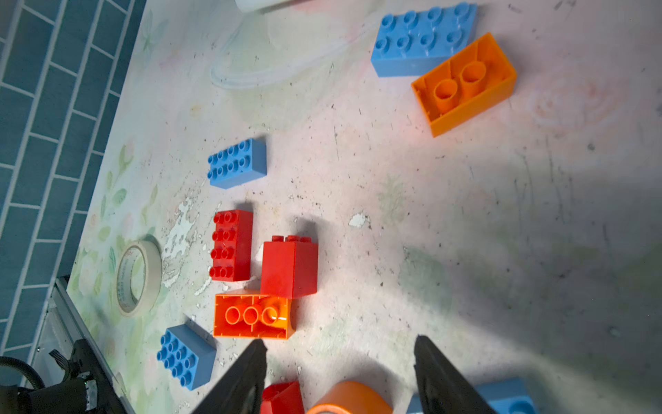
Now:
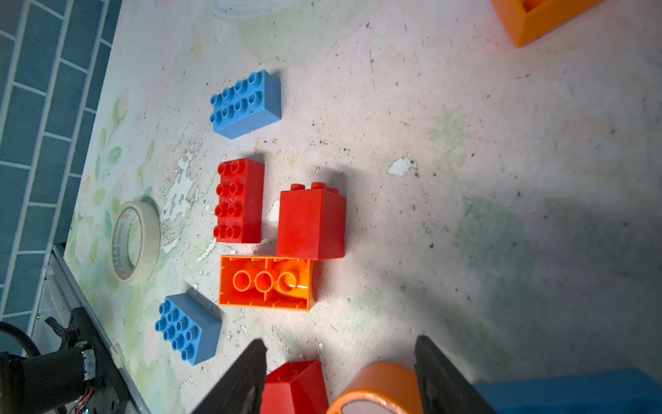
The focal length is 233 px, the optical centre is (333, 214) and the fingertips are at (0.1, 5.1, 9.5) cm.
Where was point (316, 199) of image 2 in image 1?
[291, 249]
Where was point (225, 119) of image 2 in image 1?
[220, 176]
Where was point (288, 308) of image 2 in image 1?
[271, 338]
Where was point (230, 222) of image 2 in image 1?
[224, 264]
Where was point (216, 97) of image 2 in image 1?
[212, 157]
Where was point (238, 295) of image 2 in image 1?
[229, 327]
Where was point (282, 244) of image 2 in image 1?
[265, 285]
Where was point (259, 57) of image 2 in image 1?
[248, 122]
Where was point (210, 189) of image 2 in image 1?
[207, 231]
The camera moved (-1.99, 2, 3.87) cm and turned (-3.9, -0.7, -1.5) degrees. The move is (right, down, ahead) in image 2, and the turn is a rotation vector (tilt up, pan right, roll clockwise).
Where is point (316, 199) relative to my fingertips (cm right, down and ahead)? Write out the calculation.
In image 1: (291, 249)
Lens distortion: small, but non-square pixels can throw off triangulation
Depth by eye: about 13.4 cm
Right of the camera = (x - centre x) * depth / focal length = (316 - 333) * 13.4 / 233 = -1.0 cm
Down from the camera = (y - centre y) * depth / focal length = (199 - 214) * 13.4 / 233 = -0.9 cm
Offset = (right, down, depth) - fingertips = (-1.0, -0.9, 13.4) - (0.1, 5.1, 9.5) = (-1.1, -6.0, 3.9) cm
Would the fingertips close on that exact spot? no
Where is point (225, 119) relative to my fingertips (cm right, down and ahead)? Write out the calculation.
In image 1: (220, 176)
Lens distortion: small, but non-square pixels can throw off triangulation
Depth by eye: about 20.4 cm
Right of the camera: about -9.6 cm
Down from the camera: about -7.8 cm
Offset = (right, down, depth) - fingertips = (-9.6, -7.8, 20.4) - (0.1, 5.1, 9.5) = (-9.7, -12.9, 10.9) cm
Would the fingertips close on that exact spot? no
